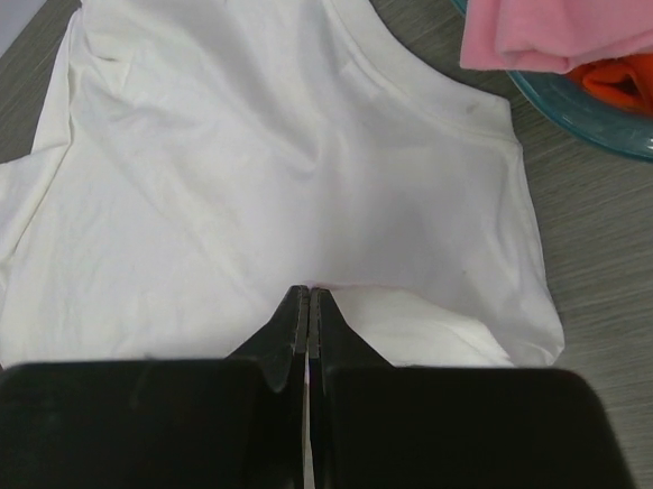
Measured from the camera, the white t-shirt @ [272, 144] is 0.33 metres away.
Taking the spot at pixel [590, 246] as the reference, the spot at pixel [100, 67] is farther away by 0.13 metres.
The spot at pixel [643, 155] appears at a camera distance of 0.17 metres.
The spot at pixel [622, 349] has a depth from the camera of 0.25 metres.
The spot at pixel [511, 128] has a depth from the camera of 0.26 metres.
